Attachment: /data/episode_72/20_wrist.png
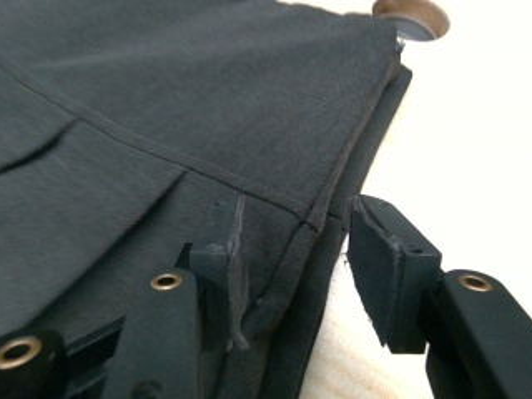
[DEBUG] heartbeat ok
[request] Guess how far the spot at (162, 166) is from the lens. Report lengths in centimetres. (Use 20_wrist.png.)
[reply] 15.2 centimeters
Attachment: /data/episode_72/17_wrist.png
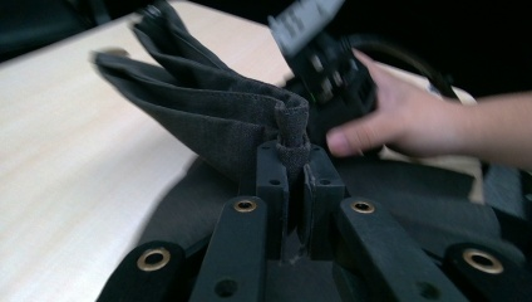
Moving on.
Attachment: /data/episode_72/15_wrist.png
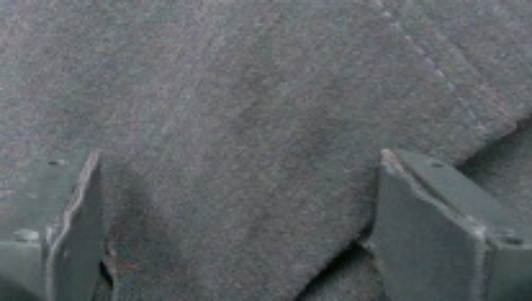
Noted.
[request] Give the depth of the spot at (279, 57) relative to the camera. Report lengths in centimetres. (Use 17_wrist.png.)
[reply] 45.2 centimeters
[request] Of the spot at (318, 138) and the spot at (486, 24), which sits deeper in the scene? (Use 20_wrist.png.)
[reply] the spot at (486, 24)
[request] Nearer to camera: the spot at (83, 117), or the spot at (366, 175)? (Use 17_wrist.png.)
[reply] the spot at (366, 175)
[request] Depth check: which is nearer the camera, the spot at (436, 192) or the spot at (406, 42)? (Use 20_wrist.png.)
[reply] the spot at (436, 192)
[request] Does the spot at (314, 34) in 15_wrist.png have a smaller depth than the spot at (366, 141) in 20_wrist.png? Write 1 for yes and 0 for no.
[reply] 1
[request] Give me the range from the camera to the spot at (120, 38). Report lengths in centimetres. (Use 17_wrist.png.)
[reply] 44.6 centimeters
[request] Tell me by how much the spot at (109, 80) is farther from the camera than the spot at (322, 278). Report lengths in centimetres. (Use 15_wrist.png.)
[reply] 2.7 centimeters
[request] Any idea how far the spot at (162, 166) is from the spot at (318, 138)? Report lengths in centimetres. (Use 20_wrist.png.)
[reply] 6.9 centimeters
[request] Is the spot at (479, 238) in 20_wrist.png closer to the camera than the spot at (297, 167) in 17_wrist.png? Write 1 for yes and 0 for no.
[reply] 0
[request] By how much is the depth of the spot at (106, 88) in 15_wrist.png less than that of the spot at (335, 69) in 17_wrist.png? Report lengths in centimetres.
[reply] 3.5 centimeters
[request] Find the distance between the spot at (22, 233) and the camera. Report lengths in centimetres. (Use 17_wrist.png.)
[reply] 21.6 centimeters
